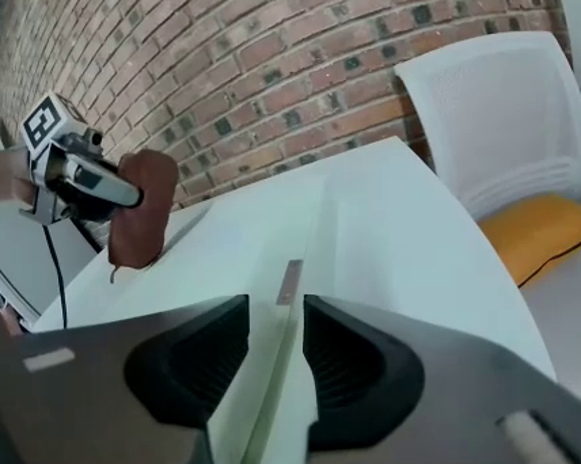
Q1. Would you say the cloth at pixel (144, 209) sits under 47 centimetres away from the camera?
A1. yes

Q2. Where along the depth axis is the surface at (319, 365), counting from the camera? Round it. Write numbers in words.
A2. nine centimetres

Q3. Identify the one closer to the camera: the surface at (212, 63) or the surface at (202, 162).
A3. the surface at (212, 63)

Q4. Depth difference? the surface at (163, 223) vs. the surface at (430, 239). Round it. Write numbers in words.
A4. five centimetres

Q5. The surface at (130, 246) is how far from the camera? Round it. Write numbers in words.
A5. twenty-two centimetres

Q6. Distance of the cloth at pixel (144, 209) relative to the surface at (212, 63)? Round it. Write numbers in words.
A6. forty-one centimetres

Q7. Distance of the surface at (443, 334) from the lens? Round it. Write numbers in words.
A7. six centimetres

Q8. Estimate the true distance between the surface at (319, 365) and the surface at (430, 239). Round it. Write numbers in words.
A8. seventeen centimetres

